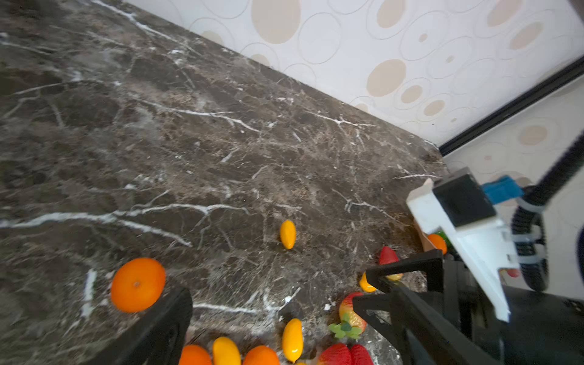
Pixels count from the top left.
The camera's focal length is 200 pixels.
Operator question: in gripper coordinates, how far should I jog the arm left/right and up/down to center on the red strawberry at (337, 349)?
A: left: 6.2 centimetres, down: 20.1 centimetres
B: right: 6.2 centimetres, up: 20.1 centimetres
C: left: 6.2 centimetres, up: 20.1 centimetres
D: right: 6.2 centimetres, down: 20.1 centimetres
D

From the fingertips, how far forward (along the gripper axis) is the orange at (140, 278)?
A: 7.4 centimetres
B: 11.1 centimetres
A

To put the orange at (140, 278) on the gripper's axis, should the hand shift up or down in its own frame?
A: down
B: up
A

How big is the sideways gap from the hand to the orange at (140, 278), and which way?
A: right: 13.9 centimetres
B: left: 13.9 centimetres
B

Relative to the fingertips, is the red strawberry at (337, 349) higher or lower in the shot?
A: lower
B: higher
A

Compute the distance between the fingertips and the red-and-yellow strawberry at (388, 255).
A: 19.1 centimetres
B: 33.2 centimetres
B

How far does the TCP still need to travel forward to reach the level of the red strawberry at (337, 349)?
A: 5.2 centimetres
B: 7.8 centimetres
B

